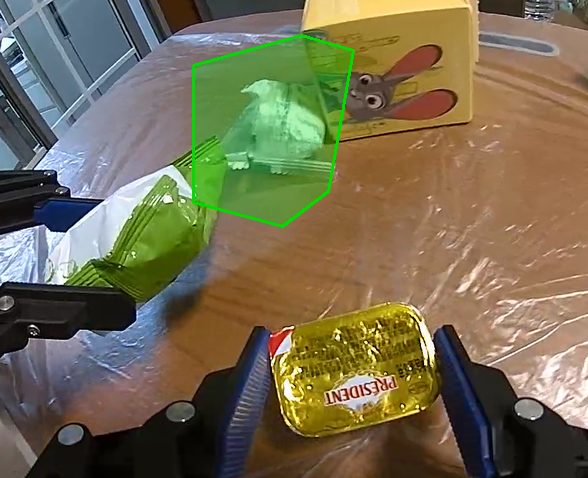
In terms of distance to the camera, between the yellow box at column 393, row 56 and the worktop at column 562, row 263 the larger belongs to the yellow box.
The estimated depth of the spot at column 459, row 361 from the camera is 90 mm.
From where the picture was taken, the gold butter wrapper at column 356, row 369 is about 108 mm away.
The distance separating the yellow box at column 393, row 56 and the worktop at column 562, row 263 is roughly 127 mm.
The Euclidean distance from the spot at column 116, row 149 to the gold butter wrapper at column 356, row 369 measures 298 mm.
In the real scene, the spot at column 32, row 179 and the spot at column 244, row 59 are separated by 234 mm, point to point.
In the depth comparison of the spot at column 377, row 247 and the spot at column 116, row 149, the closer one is the spot at column 377, row 247.
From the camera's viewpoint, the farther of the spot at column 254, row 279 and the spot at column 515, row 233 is the spot at column 254, row 279.
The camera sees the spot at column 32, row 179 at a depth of 177 mm.
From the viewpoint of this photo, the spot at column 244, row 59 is 339 mm away.
